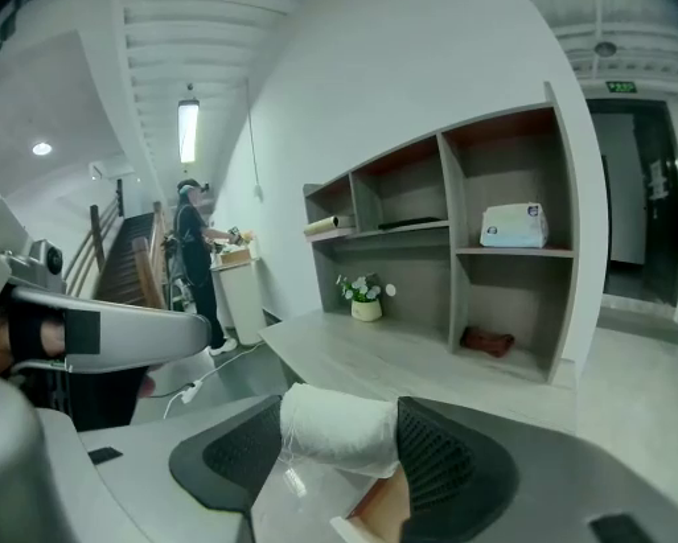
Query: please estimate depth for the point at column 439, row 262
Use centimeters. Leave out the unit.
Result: 55
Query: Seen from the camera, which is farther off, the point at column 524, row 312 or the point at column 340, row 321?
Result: point at column 340, row 321
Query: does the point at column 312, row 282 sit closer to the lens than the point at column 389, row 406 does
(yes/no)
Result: No
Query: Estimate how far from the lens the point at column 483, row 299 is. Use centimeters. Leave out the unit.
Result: 46
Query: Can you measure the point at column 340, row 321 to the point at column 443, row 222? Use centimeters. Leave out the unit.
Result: 53
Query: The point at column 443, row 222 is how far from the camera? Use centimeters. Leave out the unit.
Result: 41
